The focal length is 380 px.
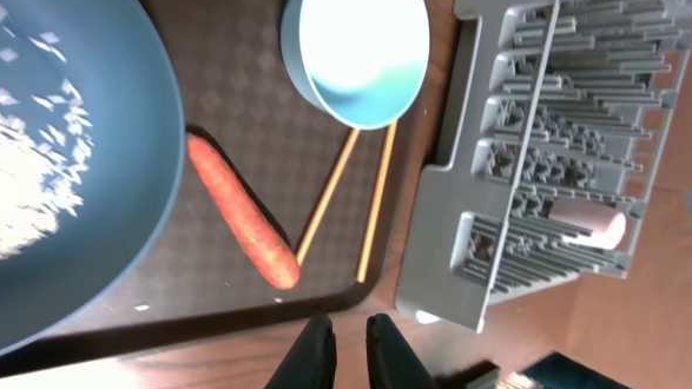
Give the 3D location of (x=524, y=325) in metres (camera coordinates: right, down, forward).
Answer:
(0.322, 0.238, 0.682)

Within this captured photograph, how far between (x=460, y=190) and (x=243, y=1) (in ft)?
0.807

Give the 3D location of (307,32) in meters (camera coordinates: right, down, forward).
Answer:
(-0.028, -0.118, 0.281)

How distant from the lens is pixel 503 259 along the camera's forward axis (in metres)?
0.496

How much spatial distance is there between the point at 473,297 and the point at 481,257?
0.135 ft

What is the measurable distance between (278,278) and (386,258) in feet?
0.418

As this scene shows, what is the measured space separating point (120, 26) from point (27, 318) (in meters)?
0.144

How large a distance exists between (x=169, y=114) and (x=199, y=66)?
0.061 meters

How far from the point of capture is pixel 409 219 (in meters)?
0.411

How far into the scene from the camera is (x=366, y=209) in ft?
1.186

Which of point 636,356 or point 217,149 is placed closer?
point 217,149

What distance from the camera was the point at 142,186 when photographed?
0.679 feet

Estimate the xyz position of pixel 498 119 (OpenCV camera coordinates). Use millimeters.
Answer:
(141, -69, 352)

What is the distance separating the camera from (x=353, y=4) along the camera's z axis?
0.291 metres

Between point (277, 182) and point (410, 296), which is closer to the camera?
point (277, 182)

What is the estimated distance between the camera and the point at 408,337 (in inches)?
17.97

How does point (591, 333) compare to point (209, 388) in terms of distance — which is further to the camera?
point (591, 333)

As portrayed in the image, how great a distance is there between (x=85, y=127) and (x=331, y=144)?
17.1 centimetres

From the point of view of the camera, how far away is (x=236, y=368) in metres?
0.313

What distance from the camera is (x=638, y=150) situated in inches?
27.17

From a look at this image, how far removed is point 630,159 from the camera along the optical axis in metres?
0.677

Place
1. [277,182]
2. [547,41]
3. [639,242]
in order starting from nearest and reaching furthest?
[277,182] < [547,41] < [639,242]

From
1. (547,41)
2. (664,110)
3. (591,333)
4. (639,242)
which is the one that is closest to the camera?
(547,41)
